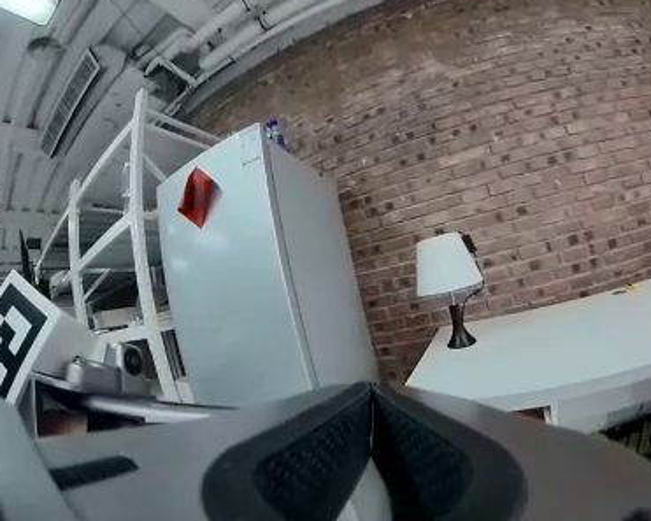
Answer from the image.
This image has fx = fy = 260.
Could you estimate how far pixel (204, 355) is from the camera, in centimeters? 82.8
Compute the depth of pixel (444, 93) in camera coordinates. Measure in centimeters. 102.4
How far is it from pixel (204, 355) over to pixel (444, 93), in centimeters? 145.0
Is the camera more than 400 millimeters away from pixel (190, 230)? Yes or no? yes
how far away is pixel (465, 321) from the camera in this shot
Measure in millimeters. 1022
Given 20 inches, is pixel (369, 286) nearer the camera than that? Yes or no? no
